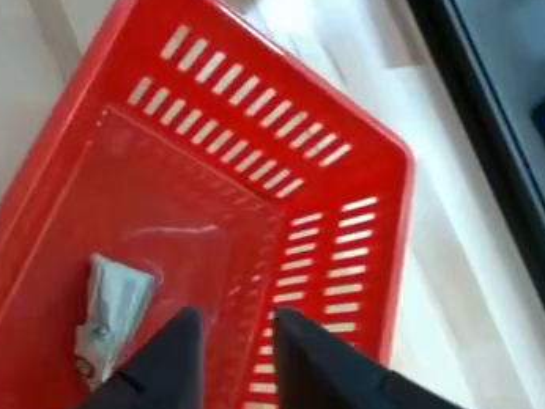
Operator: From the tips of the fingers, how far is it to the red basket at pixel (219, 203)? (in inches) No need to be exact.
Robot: 4 in away.
